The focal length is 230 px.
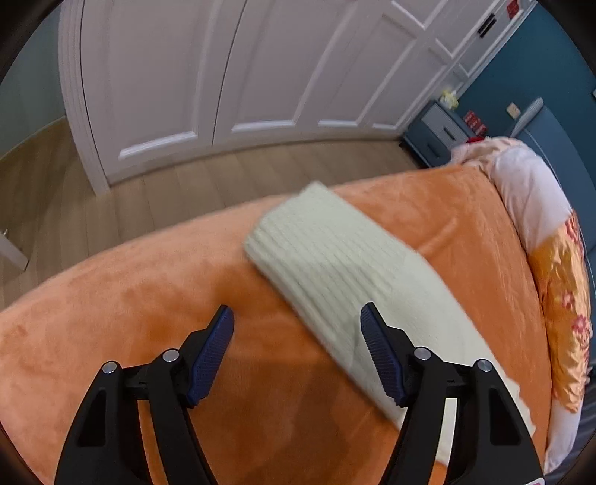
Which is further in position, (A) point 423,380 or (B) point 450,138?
(B) point 450,138

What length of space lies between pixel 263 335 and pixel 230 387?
1.40 inches

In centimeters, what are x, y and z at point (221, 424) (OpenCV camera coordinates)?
(-4.2, 9.2, 9.0)

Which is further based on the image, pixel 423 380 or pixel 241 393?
pixel 241 393

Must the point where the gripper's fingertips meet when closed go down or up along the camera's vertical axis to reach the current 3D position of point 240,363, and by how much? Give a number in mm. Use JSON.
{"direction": "down", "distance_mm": 27}

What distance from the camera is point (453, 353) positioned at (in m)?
0.146

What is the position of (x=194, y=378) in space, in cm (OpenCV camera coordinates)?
(-3.6, 4.4, 6.3)

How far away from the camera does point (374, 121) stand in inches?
41.11

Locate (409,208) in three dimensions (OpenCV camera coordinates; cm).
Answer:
(11.8, -4.5, 22.7)

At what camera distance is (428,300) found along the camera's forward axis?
15.6 cm

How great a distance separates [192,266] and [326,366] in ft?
0.333

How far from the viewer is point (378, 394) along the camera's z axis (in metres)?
0.118

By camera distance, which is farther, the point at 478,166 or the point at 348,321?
the point at 478,166

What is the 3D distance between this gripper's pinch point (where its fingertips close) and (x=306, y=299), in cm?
0.7

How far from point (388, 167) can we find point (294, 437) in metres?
1.328

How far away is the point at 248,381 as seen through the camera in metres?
0.107

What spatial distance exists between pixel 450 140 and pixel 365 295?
1.406 metres

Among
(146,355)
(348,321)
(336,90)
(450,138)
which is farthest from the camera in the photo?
(450,138)

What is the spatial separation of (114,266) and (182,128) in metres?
0.702

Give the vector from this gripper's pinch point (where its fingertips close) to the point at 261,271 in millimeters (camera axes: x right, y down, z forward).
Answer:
(-24, -22, 10)

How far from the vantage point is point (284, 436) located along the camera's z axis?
96mm

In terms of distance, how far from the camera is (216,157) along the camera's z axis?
0.799 metres

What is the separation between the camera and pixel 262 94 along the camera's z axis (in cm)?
64.0

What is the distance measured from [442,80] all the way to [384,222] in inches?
54.20

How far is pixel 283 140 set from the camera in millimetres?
910

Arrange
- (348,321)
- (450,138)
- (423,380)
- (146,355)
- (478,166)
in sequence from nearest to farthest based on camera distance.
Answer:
(423,380) < (146,355) < (348,321) < (478,166) < (450,138)

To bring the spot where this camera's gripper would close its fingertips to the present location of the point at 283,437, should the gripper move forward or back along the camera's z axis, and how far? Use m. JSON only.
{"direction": "back", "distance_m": 0.035}
